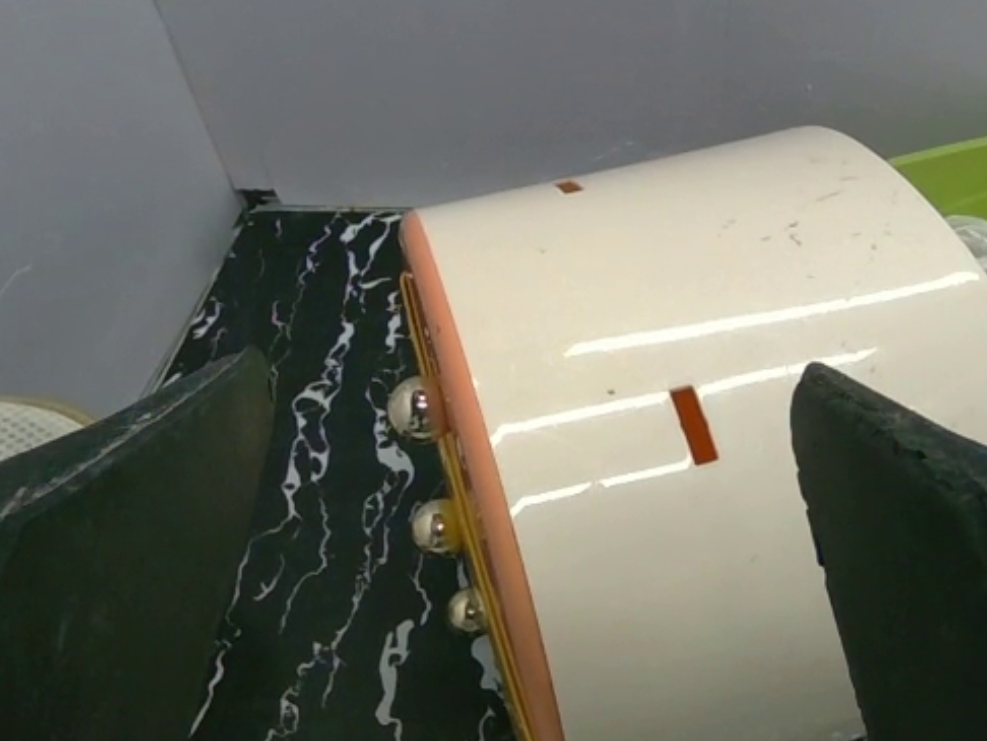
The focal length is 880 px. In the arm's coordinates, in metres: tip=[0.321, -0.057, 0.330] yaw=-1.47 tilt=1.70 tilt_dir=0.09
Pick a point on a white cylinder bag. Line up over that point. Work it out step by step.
White cylinder bag: at (634, 295)
Spot straight below the gripper: (566, 672)
Offset right in the image ~ 0.025 m
Offset up in the image ~ 0.095 m
Image right, in the arm's axes = (cos(yaw), sin(yaw)) = (cos(-1.47), sin(-1.47)) = (0.101, -0.995)
Image up, in the arm's axes = (-sin(yaw), cos(yaw)) = (0.995, 0.101)
Move = offset right * image right + offset up * image up = 0.025 * (0.101, -0.995) + 0.095 * (0.995, 0.101) = (0.097, -0.015) m
New position = tip + move = (0.321, -0.057) + (0.097, -0.015) = (0.418, -0.072) m
Distance to move = sqrt(0.097**2 + (-0.015)**2) = 0.098 m
Lined up before the move (within 0.02 m)? 0.098 >= 0.02, so no
